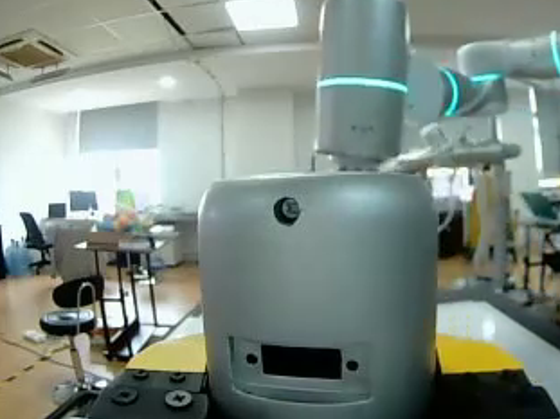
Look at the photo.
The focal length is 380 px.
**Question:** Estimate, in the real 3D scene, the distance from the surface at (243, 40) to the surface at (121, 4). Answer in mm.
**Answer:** 1461 millimeters

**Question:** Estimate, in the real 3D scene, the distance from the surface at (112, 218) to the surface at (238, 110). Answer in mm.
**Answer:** 3090 millimeters

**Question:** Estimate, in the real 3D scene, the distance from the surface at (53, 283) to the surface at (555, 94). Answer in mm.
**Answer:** 6699 millimeters

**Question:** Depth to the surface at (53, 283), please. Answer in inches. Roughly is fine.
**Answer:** 157 inches

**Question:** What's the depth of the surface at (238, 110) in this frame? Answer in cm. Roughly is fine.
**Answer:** 492 centimeters

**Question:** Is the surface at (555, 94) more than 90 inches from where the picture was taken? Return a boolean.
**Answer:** true

